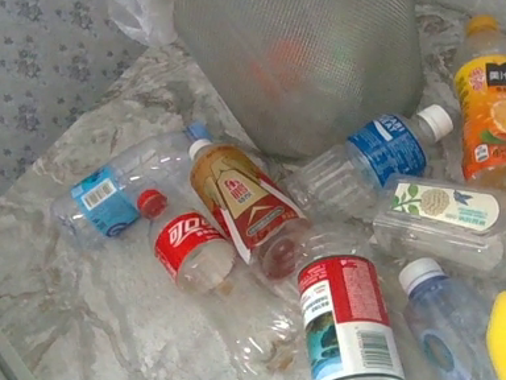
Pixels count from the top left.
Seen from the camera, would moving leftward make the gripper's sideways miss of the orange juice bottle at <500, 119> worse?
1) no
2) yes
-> 2
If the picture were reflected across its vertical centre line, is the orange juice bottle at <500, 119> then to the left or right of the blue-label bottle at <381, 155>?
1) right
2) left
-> 2
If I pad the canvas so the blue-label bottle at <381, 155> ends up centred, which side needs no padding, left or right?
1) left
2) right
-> 1
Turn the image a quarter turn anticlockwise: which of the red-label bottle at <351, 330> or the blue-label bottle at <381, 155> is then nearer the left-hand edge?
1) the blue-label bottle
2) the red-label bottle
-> 1
